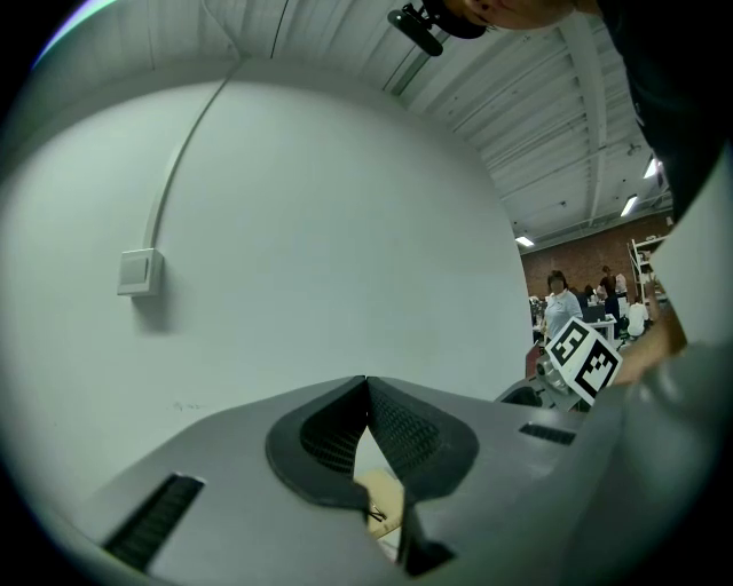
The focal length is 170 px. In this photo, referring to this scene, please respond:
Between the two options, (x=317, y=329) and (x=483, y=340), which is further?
(x=483, y=340)

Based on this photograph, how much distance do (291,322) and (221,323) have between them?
0.142 meters

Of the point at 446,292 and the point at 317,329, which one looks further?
the point at 446,292

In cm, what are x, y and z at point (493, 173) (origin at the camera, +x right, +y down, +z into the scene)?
(158.9, -152.2, 162.1)

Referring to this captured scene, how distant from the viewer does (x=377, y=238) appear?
0.481 meters

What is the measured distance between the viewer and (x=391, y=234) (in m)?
0.507

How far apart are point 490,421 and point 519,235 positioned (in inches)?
216.06

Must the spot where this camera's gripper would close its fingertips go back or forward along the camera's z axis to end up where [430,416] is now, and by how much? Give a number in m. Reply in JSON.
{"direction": "back", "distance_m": 0.053}

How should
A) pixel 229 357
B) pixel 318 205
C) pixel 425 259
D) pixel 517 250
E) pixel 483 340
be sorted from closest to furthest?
pixel 229 357 → pixel 318 205 → pixel 425 259 → pixel 483 340 → pixel 517 250

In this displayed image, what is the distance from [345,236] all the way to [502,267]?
1.015 m

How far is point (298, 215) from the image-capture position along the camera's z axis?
38.3 cm

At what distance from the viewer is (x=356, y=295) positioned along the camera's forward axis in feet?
1.389

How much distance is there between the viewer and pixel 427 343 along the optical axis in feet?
1.669

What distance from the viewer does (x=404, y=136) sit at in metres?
0.671

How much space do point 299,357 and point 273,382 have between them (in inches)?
3.00

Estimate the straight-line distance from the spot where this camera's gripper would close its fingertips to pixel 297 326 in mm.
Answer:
285

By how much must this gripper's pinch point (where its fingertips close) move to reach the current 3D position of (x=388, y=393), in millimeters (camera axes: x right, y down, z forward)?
(4, -3, -29)

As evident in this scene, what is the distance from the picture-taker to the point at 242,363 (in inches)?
11.23

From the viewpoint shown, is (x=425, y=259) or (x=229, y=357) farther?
(x=425, y=259)

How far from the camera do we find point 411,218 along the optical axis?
0.564 meters

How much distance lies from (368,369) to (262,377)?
0.239 metres

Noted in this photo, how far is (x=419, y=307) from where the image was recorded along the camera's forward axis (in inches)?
20.27

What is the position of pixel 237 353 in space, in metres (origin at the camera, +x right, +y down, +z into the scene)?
(-0.253, 0.116, 0.285)

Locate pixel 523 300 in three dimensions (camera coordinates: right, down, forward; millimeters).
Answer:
(1221, 48, 1070)

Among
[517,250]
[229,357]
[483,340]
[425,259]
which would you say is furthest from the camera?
[517,250]

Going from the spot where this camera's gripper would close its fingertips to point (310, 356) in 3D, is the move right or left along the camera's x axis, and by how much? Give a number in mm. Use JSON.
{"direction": "left", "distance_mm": 127}

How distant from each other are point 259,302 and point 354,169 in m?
0.484
